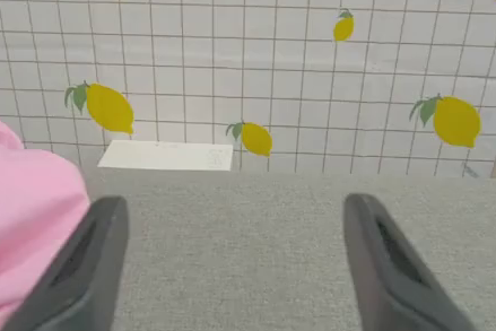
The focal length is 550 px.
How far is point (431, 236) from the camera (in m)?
0.37
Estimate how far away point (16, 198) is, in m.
0.28
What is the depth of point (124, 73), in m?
0.94
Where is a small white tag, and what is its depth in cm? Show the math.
Pixel: (130, 153)
Opposite edges: (106, 153), (231, 158)
Span in the image = √((231 - 106)² + (158 - 153)²) = 125 px
Physical span ≈ 21.8 cm
Distance = focal length · physical span / span in the image = 550 · 21.8 / 125 = 95.9 cm
